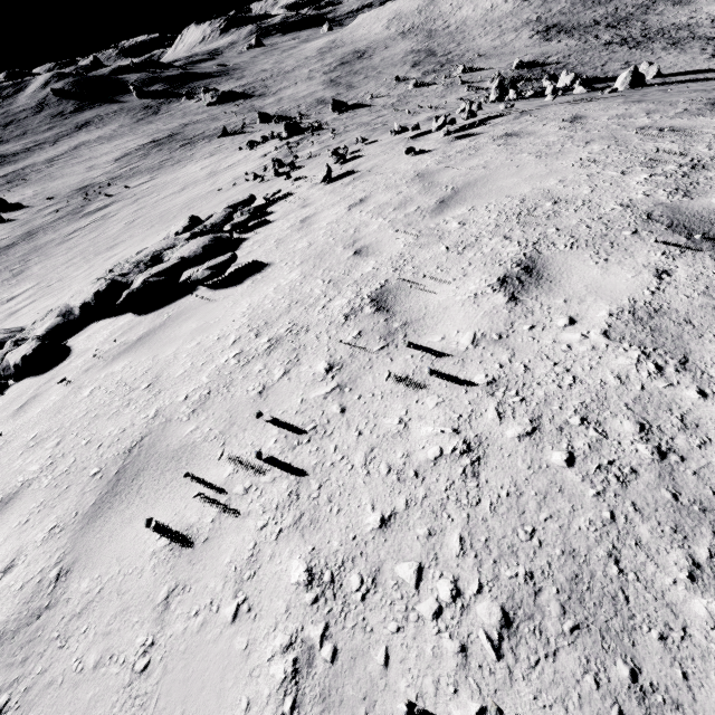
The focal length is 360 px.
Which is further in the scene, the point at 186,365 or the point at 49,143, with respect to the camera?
the point at 49,143

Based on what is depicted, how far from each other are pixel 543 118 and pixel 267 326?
730 cm

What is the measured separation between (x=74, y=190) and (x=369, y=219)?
44.1 metres

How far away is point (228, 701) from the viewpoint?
1135mm

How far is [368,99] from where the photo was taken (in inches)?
1737

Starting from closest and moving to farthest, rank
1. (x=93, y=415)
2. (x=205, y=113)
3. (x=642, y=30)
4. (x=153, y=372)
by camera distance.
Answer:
(x=93, y=415) < (x=153, y=372) < (x=642, y=30) < (x=205, y=113)

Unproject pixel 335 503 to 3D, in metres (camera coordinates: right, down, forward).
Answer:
(-0.10, 0.64, 1.58)

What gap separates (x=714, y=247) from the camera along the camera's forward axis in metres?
2.22

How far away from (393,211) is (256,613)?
4.74m

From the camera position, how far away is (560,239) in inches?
111

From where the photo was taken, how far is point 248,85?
255 feet

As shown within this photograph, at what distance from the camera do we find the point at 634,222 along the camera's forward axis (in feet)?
8.89

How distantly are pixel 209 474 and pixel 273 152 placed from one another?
28423 millimetres

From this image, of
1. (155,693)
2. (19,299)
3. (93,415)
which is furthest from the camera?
(19,299)

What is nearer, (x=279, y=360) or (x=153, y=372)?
(x=279, y=360)

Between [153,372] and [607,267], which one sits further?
[153,372]

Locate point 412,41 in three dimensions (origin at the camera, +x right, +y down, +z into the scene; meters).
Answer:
(11.70, -66.76, 75.62)

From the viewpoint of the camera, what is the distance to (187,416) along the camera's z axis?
2592 millimetres

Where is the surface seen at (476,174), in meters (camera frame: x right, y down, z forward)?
(1.65, -2.53, 4.95)

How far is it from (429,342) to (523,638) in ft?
5.03

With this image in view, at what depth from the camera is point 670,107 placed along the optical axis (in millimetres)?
5301

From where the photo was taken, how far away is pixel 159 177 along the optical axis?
102 feet

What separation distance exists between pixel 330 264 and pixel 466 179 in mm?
2421
